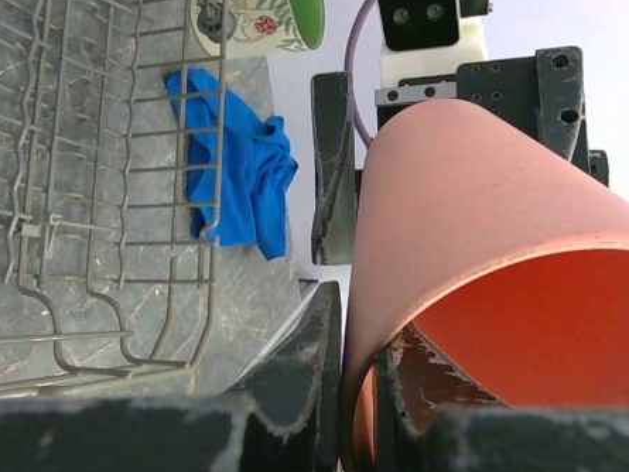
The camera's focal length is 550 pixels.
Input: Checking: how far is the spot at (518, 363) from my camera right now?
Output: 6.2 in.
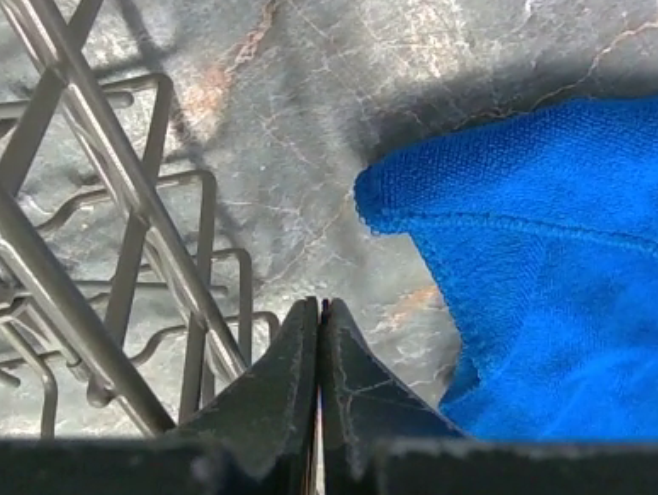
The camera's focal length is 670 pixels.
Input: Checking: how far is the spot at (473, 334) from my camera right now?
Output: 8.1 in.
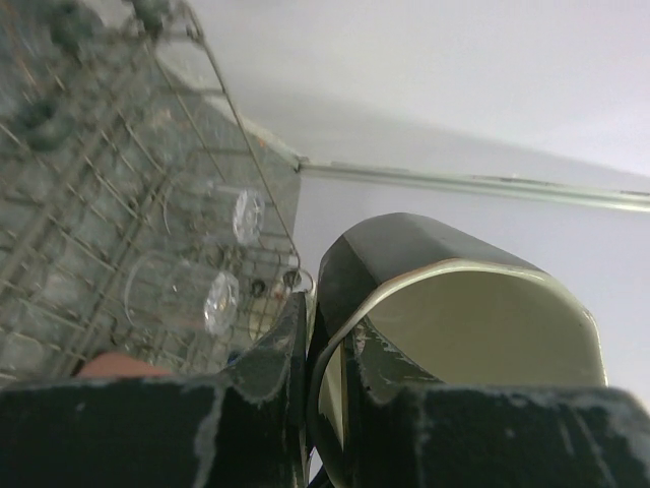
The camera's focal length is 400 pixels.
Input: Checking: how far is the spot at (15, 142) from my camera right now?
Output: 11.0 in.
